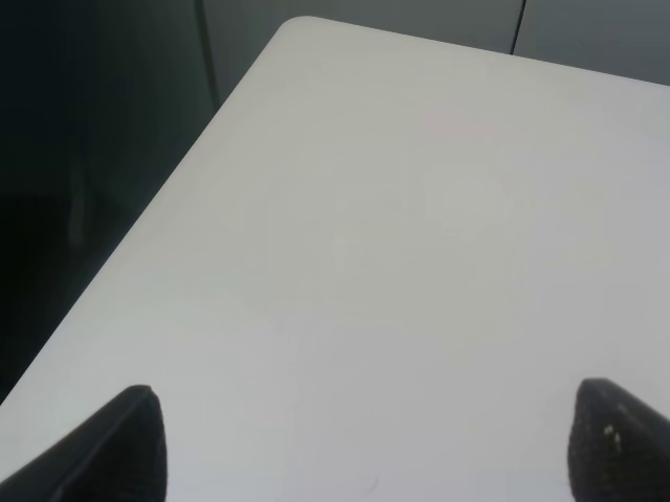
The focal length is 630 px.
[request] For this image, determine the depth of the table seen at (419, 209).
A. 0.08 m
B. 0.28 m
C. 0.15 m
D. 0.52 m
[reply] D
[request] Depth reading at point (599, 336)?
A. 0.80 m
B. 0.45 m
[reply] B
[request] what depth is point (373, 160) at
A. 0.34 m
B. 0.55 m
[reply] B
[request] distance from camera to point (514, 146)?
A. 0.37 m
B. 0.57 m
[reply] B
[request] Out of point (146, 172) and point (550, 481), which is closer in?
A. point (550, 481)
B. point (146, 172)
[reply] A
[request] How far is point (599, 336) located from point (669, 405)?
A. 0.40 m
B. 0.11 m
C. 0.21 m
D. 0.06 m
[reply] D
